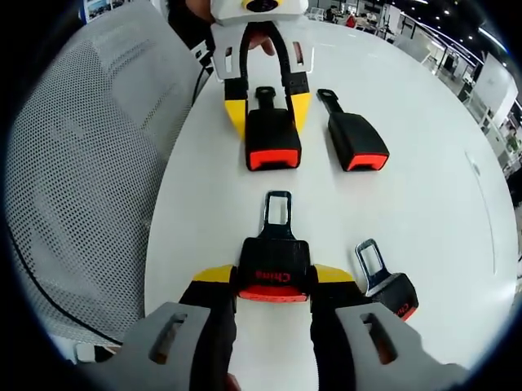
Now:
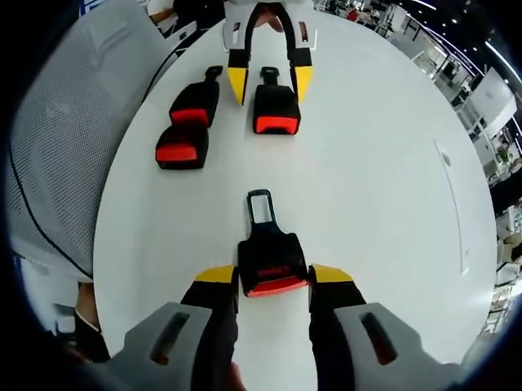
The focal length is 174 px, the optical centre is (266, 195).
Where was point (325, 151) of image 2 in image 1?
[402, 185]
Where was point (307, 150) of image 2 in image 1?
[389, 186]
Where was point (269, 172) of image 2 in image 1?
[367, 214]
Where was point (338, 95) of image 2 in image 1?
[392, 119]
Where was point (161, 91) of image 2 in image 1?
[203, 114]
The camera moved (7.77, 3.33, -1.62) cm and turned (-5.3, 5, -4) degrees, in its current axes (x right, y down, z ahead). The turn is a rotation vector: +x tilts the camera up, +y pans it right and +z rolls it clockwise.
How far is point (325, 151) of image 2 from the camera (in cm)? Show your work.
Same point in image 1: (402, 185)
Lens distortion: too large to triangulate
Depth by eye ~ 18.4 cm
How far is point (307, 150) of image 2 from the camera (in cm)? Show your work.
Same point in image 1: (389, 186)
Lens distortion: too large to triangulate
Depth by eye ~ 18.2 cm
